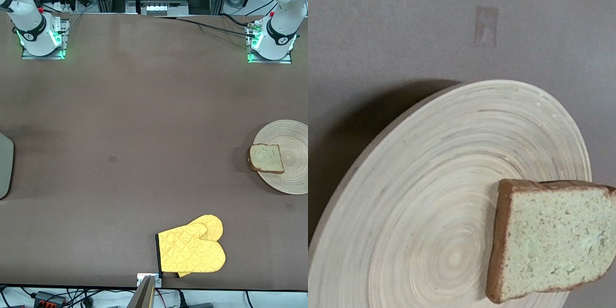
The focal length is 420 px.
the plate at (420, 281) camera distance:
13 inches
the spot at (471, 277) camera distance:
15 inches
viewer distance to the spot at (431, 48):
12 inches
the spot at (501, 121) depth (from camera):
13 inches
